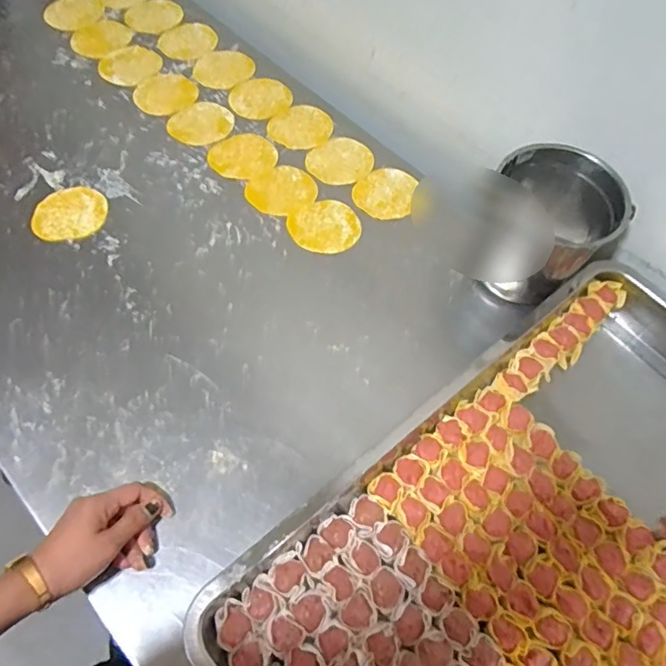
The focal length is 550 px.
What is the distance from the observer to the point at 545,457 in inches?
20.70

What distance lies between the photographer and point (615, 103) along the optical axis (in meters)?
0.58

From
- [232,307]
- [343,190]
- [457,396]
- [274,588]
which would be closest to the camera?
[274,588]

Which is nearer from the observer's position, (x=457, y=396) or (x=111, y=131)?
(x=457, y=396)

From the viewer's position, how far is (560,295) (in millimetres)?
601

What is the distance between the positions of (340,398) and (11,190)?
19.05 inches

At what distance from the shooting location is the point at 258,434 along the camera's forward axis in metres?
0.56

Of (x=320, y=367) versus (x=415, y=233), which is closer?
(x=320, y=367)

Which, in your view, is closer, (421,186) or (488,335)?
(488,335)

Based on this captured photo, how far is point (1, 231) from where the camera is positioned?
2.131 feet

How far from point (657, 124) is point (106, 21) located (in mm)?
768

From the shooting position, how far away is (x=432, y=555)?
1.589ft

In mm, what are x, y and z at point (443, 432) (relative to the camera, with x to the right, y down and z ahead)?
(108, 98, 538)

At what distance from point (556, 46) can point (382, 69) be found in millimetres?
221

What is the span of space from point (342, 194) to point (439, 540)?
1.416ft

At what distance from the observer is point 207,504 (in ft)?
1.71

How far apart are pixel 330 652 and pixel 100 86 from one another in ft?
2.49

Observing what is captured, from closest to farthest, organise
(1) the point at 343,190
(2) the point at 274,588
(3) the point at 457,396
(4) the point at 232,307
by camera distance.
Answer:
1. (2) the point at 274,588
2. (3) the point at 457,396
3. (4) the point at 232,307
4. (1) the point at 343,190

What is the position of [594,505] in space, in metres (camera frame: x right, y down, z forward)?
(0.241, 0.160, 0.510)

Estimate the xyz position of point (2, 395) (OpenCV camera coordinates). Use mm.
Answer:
(-343, 65, 561)

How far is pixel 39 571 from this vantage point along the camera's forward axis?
433 mm

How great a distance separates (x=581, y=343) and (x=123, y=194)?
568 millimetres

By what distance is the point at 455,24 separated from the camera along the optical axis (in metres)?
0.69
